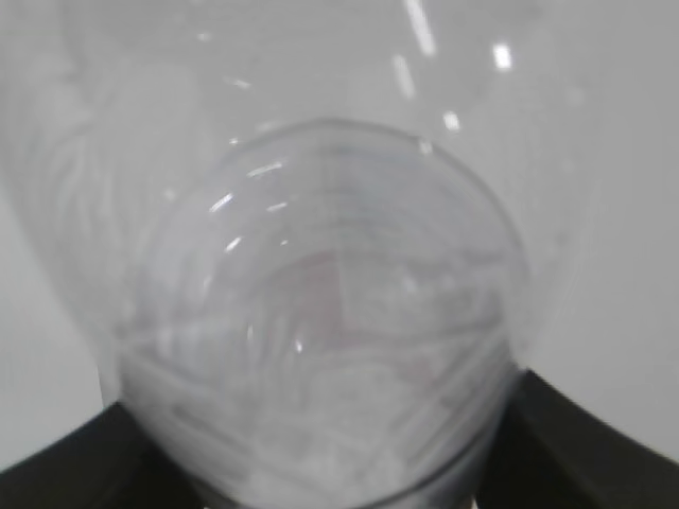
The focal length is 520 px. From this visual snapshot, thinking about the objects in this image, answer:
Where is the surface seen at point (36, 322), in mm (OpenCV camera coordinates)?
(-240, 69, 412)

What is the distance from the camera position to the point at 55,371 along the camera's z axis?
1.339 ft

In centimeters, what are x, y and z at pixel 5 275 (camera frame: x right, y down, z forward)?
(-25.9, 3.0, 40.4)

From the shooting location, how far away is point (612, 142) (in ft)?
0.994

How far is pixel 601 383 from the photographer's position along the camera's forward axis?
318mm

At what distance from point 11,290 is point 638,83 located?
453 mm

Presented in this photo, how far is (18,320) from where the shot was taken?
395 millimetres

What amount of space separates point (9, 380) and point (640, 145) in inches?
16.91

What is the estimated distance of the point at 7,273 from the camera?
408 millimetres

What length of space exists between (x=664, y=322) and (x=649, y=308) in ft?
0.039

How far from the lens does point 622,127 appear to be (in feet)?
0.985

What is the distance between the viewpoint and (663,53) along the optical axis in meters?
0.298

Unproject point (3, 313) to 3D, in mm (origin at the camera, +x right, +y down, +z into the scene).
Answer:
(-248, 57, 385)

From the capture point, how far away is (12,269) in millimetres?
412

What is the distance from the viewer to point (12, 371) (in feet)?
1.206
